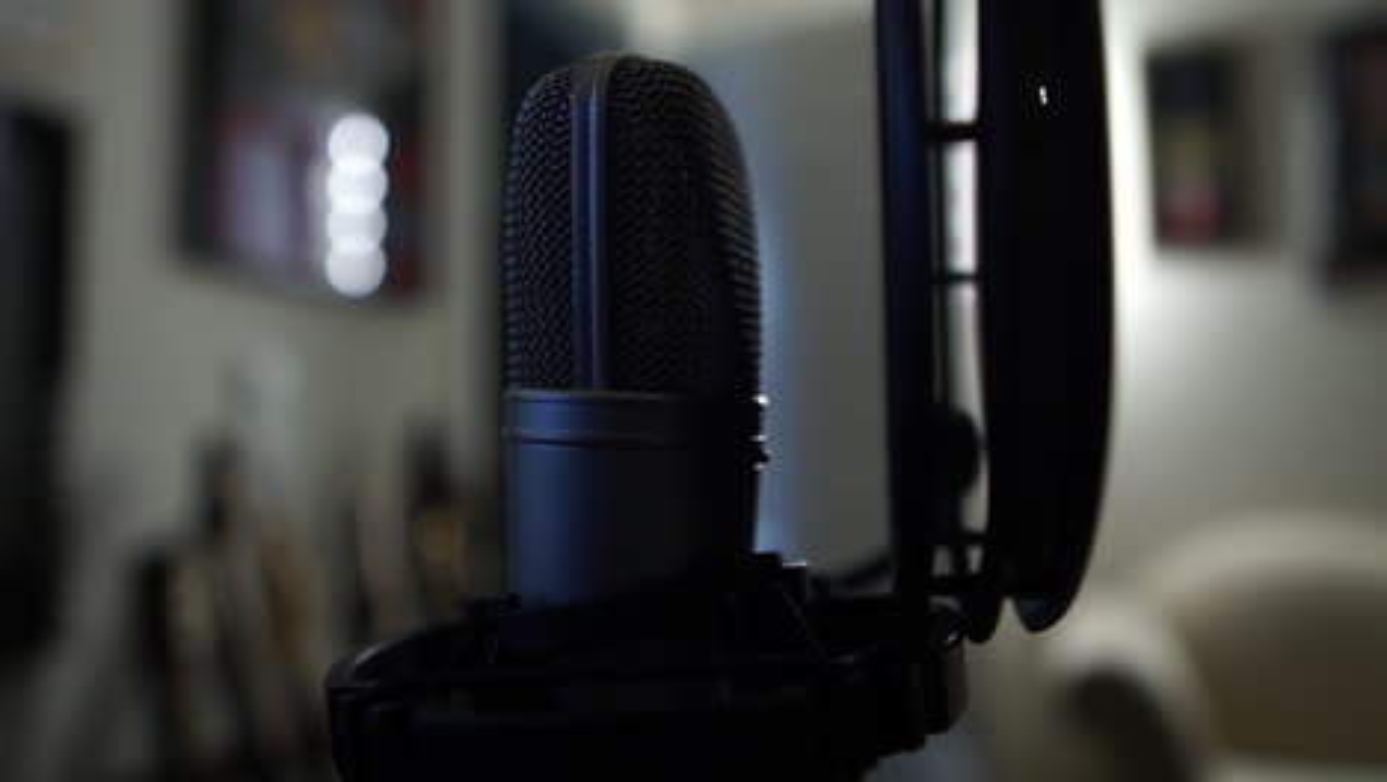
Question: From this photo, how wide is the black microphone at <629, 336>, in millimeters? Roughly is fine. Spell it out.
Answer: Fifty-four millimetres.

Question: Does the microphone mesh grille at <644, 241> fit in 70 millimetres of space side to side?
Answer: Yes.

